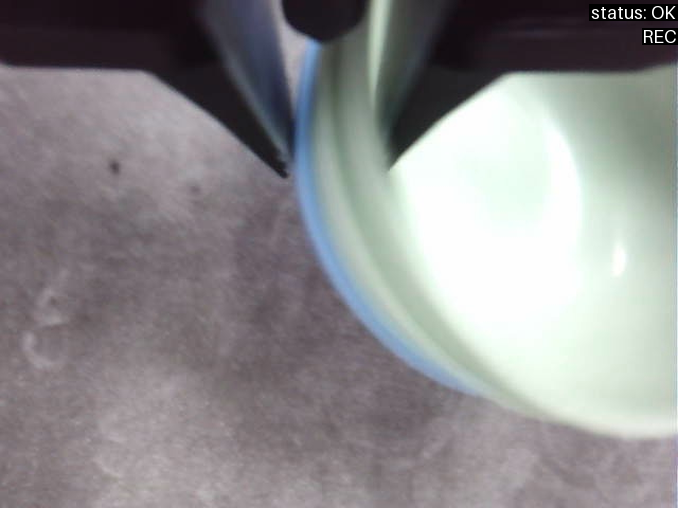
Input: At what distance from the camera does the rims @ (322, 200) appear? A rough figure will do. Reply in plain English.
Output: The distance from the camera to the rims @ (322, 200) is 14 cm.
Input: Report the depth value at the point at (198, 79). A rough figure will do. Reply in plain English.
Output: The distance between the lens and the point at (198, 79) is 8 cm.
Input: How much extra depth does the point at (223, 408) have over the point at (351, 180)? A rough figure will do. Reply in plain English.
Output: The point at (223, 408) is farther from the camera than the point at (351, 180) by 4 cm.
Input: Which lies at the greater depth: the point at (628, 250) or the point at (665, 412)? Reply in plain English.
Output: For the point at (628, 250) versus the point at (665, 412), the deeper object is the point at (628, 250).
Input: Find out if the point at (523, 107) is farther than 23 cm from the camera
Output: No
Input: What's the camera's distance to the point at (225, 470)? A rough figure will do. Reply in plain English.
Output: Seen from the camera, the point at (225, 470) lies at a depth of 16 cm.
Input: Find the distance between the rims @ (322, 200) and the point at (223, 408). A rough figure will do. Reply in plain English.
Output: The vector from the rims @ (322, 200) to the point at (223, 408) has a length of 8 cm.
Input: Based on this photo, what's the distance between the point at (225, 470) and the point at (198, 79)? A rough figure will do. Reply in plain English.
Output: The distance separating the point at (225, 470) and the point at (198, 79) is roughly 13 cm.
